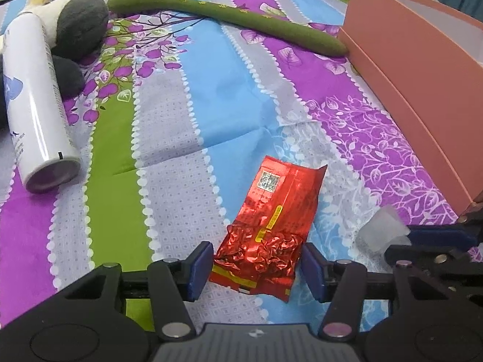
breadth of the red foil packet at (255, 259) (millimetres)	44
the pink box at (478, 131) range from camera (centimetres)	16
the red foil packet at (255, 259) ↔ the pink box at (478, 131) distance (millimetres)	196
